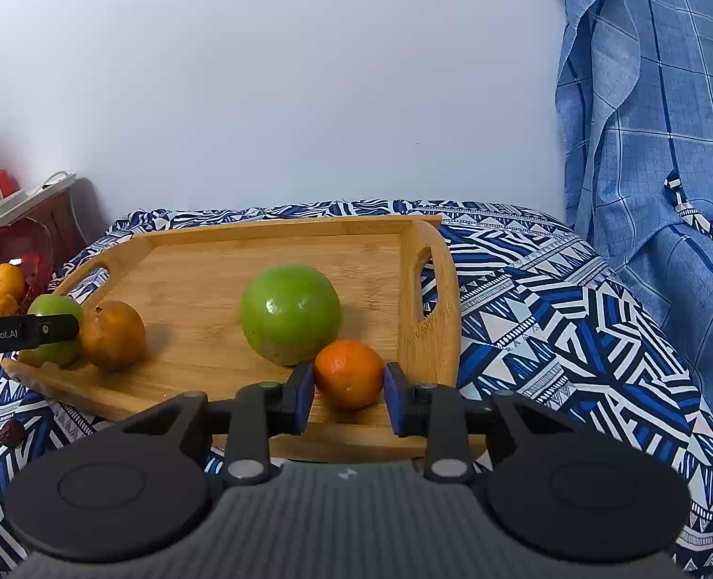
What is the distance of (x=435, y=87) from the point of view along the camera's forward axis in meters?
0.451

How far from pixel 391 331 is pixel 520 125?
0.440 metres

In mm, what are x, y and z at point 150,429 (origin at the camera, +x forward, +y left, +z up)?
(70, 51, -35)

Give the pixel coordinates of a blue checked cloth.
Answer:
(643, 141)

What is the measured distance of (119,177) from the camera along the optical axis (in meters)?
0.570

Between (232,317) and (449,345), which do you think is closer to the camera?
(449,345)

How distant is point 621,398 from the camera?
17.4 cm

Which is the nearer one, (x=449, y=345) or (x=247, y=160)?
(x=449, y=345)

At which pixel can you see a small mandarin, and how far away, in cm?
[349, 372], 13.9 cm

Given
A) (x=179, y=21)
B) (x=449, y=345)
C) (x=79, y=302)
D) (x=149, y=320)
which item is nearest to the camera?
(x=449, y=345)

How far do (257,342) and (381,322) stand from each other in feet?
0.291

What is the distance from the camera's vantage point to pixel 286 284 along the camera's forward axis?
18.4 cm

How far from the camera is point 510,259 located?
12.87 inches

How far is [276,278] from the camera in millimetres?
188

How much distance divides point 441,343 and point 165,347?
0.193 meters

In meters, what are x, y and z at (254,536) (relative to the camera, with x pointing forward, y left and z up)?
(0.040, 0.015, -0.036)

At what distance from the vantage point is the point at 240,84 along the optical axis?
0.467 metres

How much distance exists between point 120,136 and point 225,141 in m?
0.247

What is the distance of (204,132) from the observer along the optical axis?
516mm
